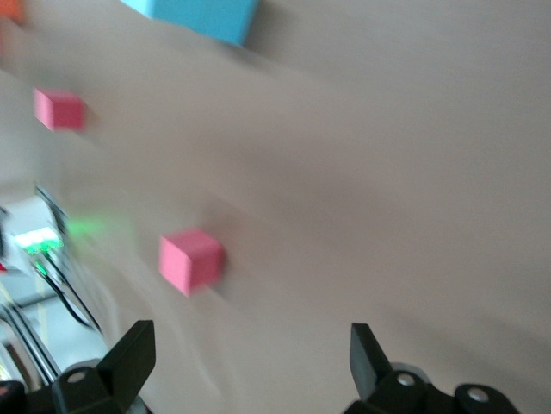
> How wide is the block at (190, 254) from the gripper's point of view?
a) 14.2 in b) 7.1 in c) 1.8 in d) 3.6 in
d)
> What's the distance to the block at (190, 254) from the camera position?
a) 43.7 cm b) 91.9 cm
a)
